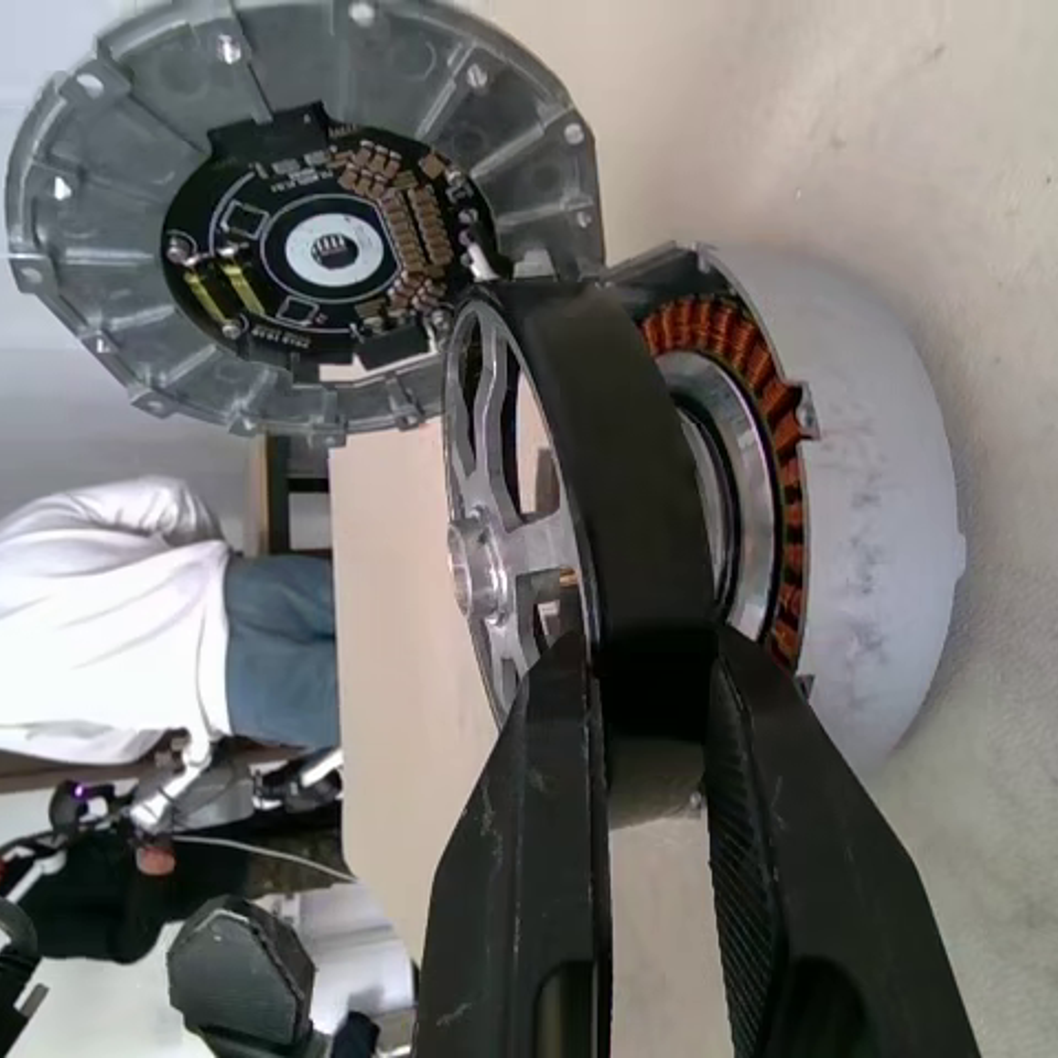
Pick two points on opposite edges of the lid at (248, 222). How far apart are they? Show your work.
True size ~ 8.7 cm
Edges: (7, 222), (600, 222)
Apparent size = 600 - 7 = 593 px
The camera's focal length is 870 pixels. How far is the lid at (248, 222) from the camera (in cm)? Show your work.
Depth = focal length * true size / apparent size = 870 * 8.7 / 593 = 12.8 cm
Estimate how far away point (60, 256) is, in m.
0.122
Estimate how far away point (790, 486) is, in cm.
10.7
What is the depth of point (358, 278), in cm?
14.4
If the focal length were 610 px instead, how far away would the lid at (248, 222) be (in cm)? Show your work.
Depth = focal length * true size / apparent size = 610 * 8.7 / 593 = 8.9 cm
